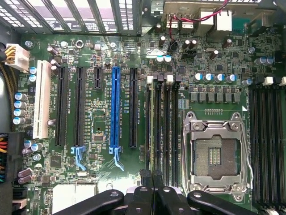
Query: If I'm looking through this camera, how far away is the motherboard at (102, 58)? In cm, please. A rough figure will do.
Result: ~21cm
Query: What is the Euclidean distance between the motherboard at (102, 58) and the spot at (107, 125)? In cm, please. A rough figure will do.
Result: ~8cm
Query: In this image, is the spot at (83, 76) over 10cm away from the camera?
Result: Yep
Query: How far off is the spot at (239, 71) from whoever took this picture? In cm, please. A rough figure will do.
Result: ~22cm
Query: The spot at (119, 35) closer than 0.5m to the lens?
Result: Yep
